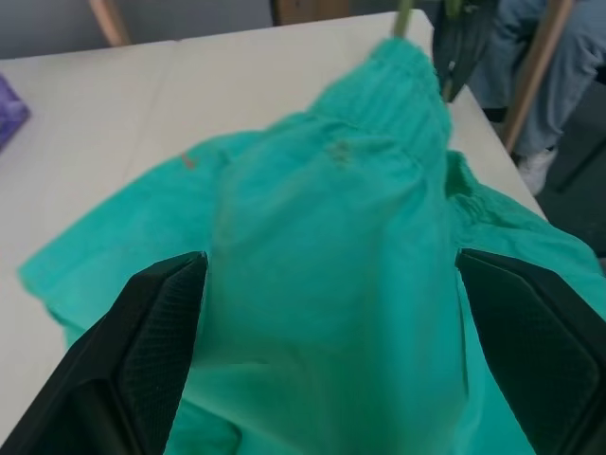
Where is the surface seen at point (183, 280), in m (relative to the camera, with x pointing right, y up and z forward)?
(-0.027, -0.011, 0.085)

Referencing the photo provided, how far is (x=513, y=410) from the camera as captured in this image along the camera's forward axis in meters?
0.079

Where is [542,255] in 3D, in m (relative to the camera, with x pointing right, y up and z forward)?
(0.145, -0.015, 0.226)

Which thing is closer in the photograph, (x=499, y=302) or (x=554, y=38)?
(x=499, y=302)

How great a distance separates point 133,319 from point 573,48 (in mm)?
1141

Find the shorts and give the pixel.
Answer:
(351, 247)

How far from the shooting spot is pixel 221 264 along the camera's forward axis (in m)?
0.090

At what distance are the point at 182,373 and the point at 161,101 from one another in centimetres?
45.6

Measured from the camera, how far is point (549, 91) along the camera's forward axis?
0.962 meters

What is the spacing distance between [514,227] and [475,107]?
18.3 cm

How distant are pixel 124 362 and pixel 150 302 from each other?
12 mm

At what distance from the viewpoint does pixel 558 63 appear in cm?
90.9

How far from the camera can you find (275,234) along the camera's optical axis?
0.089 meters

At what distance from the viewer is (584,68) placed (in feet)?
2.900

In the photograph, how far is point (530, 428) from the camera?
0.074 m

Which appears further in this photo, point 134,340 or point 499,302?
point 499,302

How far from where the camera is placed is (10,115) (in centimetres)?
45.5

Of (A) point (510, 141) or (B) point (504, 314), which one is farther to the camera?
(A) point (510, 141)
